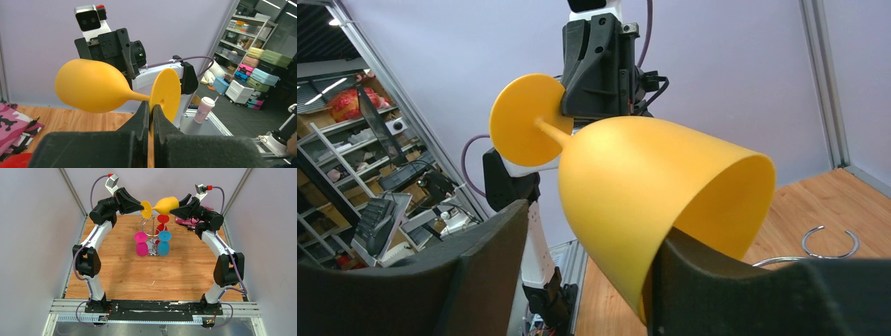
Seen from the camera, of the bowl seen at (647, 182) and the surface at (492, 83) the further one is the surface at (492, 83).
The surface at (754, 109) and the bowl seen at (647, 182) sit about 786 millimetres from each other.
The Euclidean distance from the surface at (492, 83) to the surface at (516, 215) measures 774 millimetres.
The picture puts the surface at (369, 193) at a depth of 3792 millimetres.
Given the surface at (610, 247) and the surface at (770, 67), the farther one from the lens is the surface at (770, 67).
